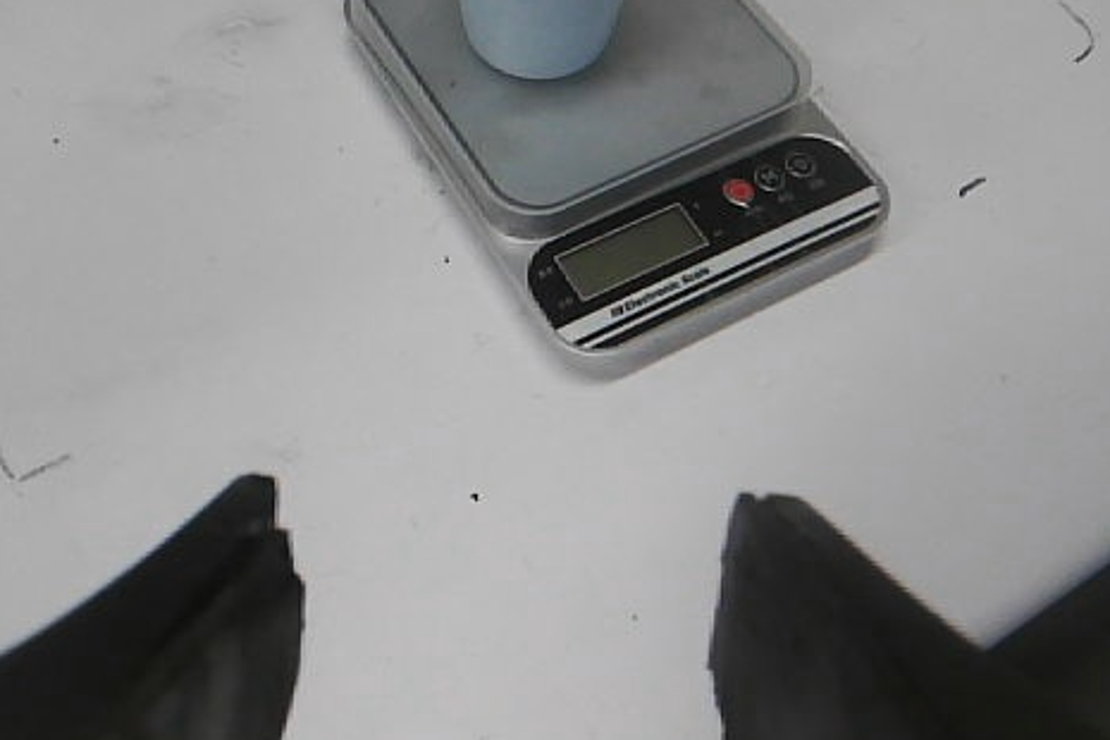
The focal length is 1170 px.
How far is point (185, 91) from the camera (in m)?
0.483
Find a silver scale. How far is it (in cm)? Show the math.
Location: (695, 139)
Edge pixels: (458, 205), (761, 13)
Apparent size = sqrt((761 - 458)^2 + (205 - 13)^2) = 359 px
Physical size ≈ 14.7 cm
Depth = focal length * physical size / apparent size = 1170 * 14.7 / 359 = 47.9 cm
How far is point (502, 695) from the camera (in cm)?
36.0
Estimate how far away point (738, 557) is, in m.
0.118
